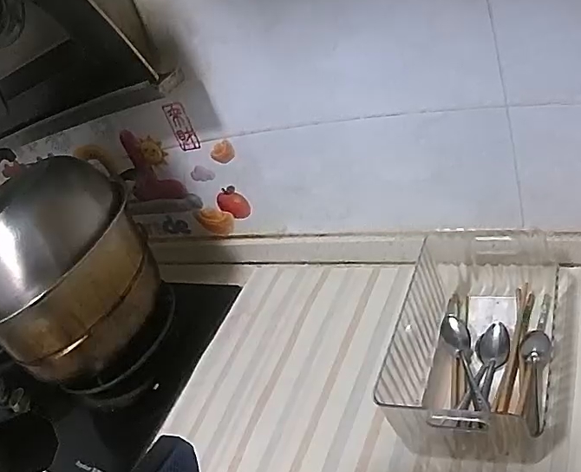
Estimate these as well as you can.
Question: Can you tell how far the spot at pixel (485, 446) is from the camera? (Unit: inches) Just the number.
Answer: 18.0

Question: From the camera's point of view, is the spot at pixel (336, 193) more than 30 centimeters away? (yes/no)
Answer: yes

